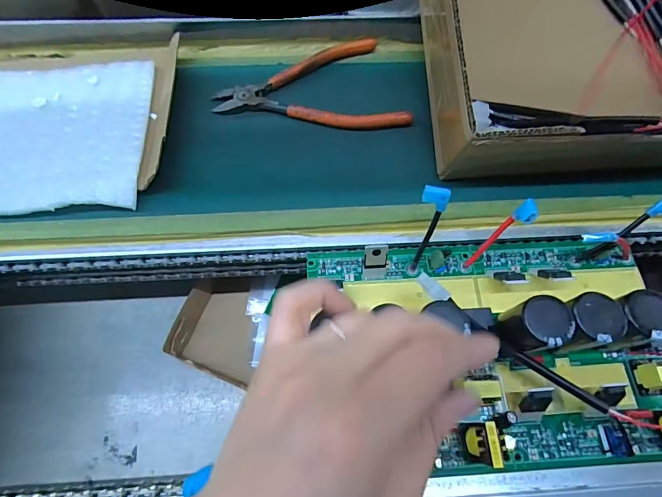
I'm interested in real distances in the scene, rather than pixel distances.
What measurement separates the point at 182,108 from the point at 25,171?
0.402ft

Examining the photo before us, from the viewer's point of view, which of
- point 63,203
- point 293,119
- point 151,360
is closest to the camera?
point 63,203

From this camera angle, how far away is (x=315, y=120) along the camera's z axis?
32.3cm

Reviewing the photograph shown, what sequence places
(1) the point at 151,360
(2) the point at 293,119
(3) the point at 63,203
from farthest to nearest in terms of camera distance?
(1) the point at 151,360, (2) the point at 293,119, (3) the point at 63,203

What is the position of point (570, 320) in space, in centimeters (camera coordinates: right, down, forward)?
(13.6, 4.1, 22.5)

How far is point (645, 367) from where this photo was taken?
0.251 metres

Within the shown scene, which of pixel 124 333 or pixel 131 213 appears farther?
pixel 124 333

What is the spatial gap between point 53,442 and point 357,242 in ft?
1.017

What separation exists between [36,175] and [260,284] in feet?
0.625

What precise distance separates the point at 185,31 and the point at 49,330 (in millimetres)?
302

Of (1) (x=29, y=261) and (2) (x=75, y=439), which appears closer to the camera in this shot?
(1) (x=29, y=261)

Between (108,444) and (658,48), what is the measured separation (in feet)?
1.843

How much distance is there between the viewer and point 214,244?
0.941 ft

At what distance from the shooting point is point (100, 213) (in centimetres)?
27.9

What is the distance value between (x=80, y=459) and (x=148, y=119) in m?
0.284

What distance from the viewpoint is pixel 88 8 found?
0.416m

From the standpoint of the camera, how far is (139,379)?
1.166 ft

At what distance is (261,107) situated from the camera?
0.329 m

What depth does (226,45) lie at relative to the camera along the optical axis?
355mm

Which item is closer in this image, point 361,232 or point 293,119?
point 361,232

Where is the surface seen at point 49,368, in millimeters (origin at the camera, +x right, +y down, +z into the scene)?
(-257, 109, 362)

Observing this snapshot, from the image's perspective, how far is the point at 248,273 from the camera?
319 mm

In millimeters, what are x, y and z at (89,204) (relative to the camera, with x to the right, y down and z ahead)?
(-166, -30, 274)
